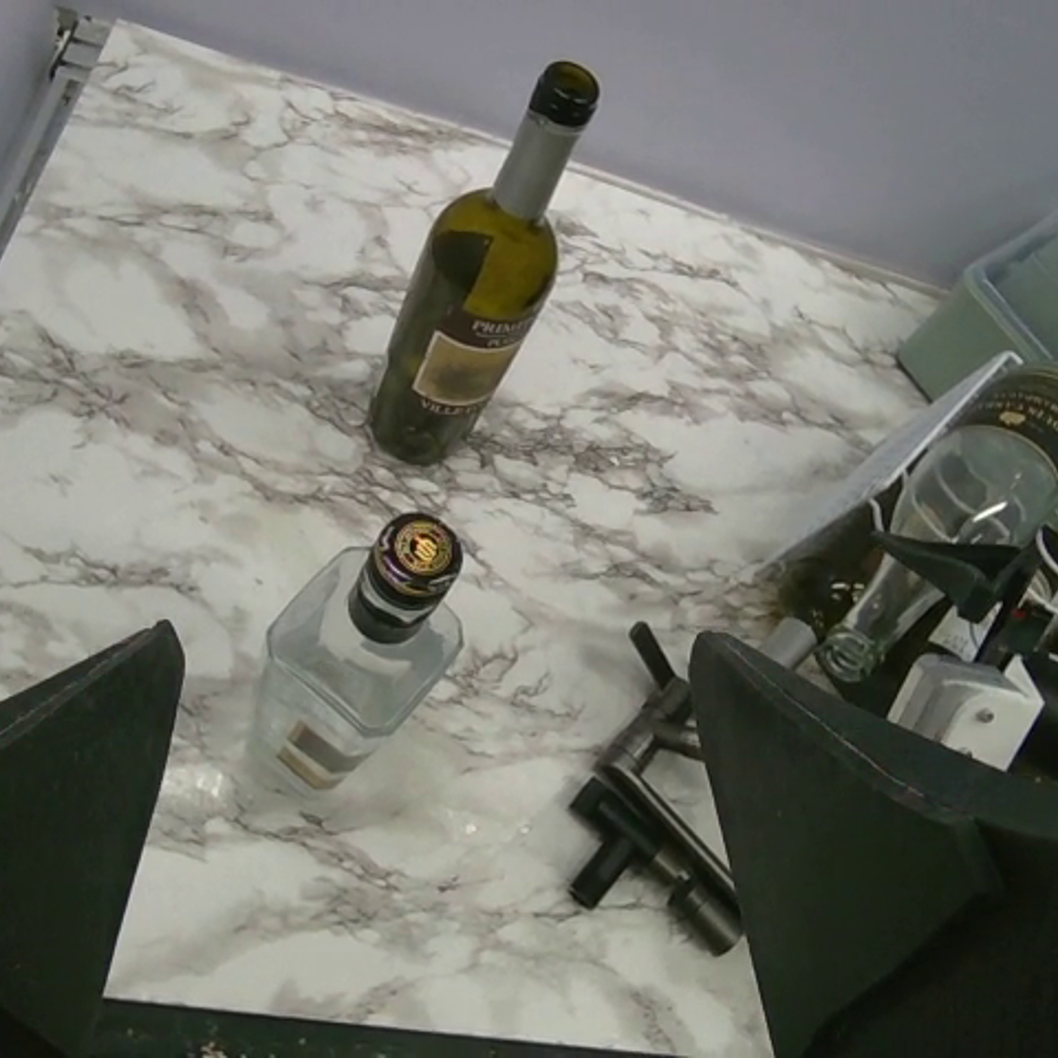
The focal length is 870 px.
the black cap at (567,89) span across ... 27 millimetres
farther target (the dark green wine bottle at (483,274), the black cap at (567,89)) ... the dark green wine bottle
